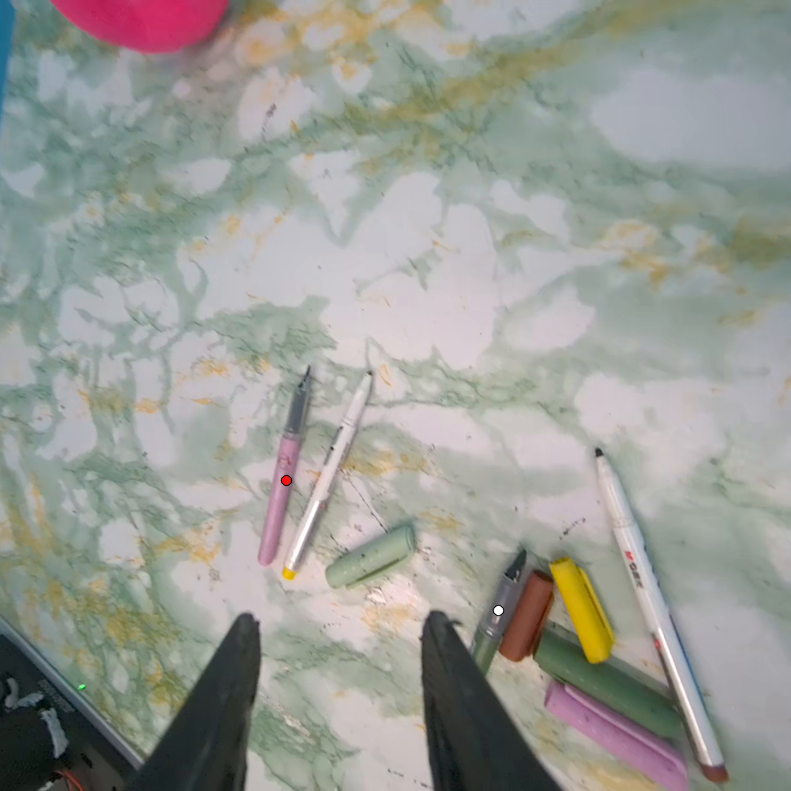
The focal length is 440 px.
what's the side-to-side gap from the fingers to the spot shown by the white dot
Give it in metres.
Right by 0.081 m.
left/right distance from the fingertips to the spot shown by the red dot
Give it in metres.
Left by 0.029 m.
